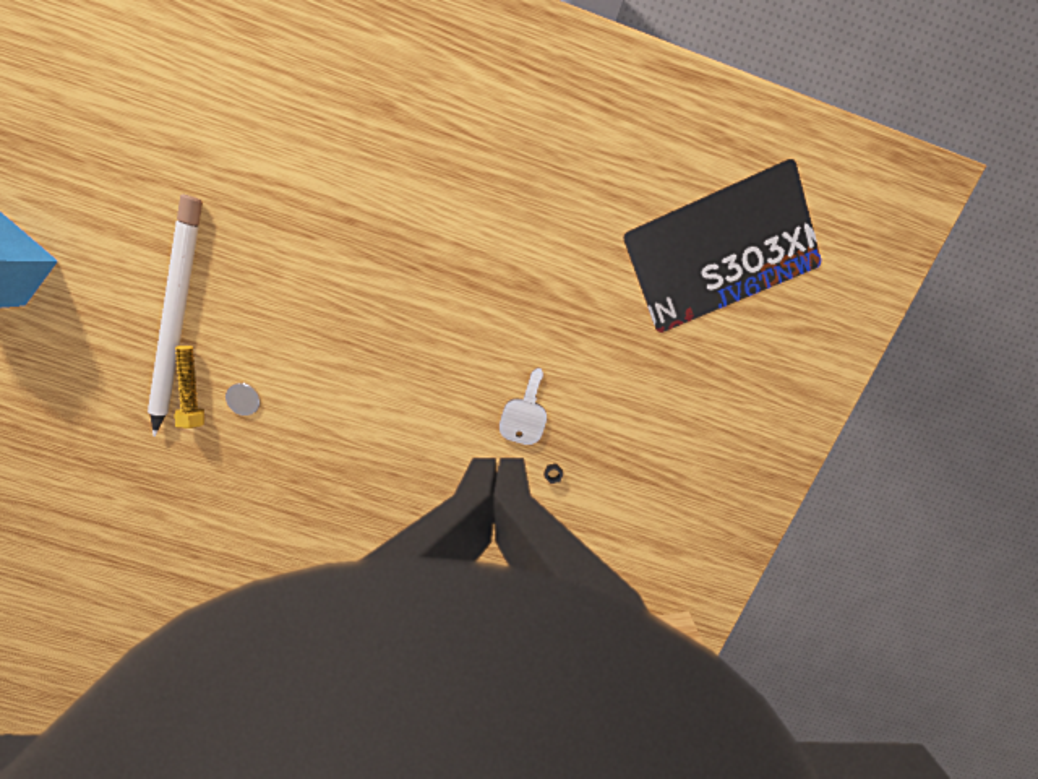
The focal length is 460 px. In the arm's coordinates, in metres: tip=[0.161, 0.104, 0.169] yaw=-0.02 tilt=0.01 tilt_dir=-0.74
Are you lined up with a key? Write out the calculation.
Key: pixel (524, 414)
Spot straight below the gripper: (510, 385)
Offset right in the picture ~ 0.008 m
Offset up in the picture ~ -0.016 m
Picture right, in the arm's axes = (cos(yaw), sin(yaw)) = (cos(-0.02), sin(-0.02)) = (1.000, -0.020)
Picture up, in the arm's axes = (-sin(yaw), cos(yaw)) = (0.020, 1.000)
Move = offset right * picture right + offset up * picture up = 0.008 * (1.000, -0.020) + (-0.016) * (0.020, 1.000) = (0.008, -0.016) m
Target = tip + move = (0.161, 0.104) + (0.008, -0.016) = (0.169, 0.088) m
Length of the move = sqrt(0.008**2 + (-0.016)**2) = 0.018 m
Lined up (within 0.02 m)? 0.018 < 0.02, so yes
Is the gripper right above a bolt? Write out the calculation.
Bolt: pixel (187, 390)
Spot straight below the gripper: (510, 385)
Offset right in the picture ~ -0.169 m
Offset up in the picture ~ 0.002 m
Picture right, in the arm's axes = (cos(yaw), sin(yaw)) = (cos(-0.02), sin(-0.02)) = (1.000, -0.020)
Picture up, in the arm's axes = (-sin(yaw), cos(yaw)) = (0.020, 1.000)
Move = offset right * picture right + offset up * picture up = -0.169 * (1.000, -0.020) + 0.002 * (0.020, 1.000) = (-0.169, 0.005) m
Target = tip + move = (0.161, 0.104) + (-0.169, 0.005) = (-0.008, 0.109) m
Length of the move = sqrt((-0.169)**2 + 0.005**2) = 0.169 m
Lined up (within 0.02 m)? 0.169 >= 0.02, so no
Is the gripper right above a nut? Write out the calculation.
Nut: pixel (553, 468)
Spot straight below the gripper: (510, 385)
Offset right in the picture ~ 0.024 m
Offset up in the picture ~ -0.047 m
Picture right, in the arm's axes = (cos(yaw), sin(yaw)) = (cos(-0.02), sin(-0.02)) = (1.000, -0.020)
Picture up, in the arm's axes = (-sin(yaw), cos(yaw)) = (0.020, 1.000)
Move = offset right * picture right + offset up * picture up = 0.024 * (1.000, -0.020) + (-0.047) * (0.020, 1.000) = (0.023, -0.047) m
Target = tip + move = (0.161, 0.104) + (0.023, -0.047) = (0.184, 0.057) m
Length of the move = sqrt(0.023**2 + (-0.047)**2) = 0.052 m
Lined up (within 0.02 m)? 0.052 >= 0.02, so no
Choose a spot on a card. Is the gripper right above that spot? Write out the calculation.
Card: pixel (724, 247)
Spot straight below the gripper: (510, 385)
Offset right in the picture ~ 0.107 m
Offset up in the picture ~ 0.069 m
Picture right, in the arm's axes = (cos(yaw), sin(yaw)) = (cos(-0.02), sin(-0.02)) = (1.000, -0.020)
Picture up, in the arm's axes = (-sin(yaw), cos(yaw)) = (0.020, 1.000)
Move = offset right * picture right + offset up * picture up = 0.107 * (1.000, -0.020) + 0.069 * (0.020, 1.000) = (0.108, 0.067) m
Target = tip + move = (0.161, 0.104) + (0.108, 0.067) = (0.269, 0.171) m
Length of the move = sqrt(0.108**2 + 0.067**2) = 0.127 m
Lined up (within 0.02 m)? 0.127 >= 0.02, so no
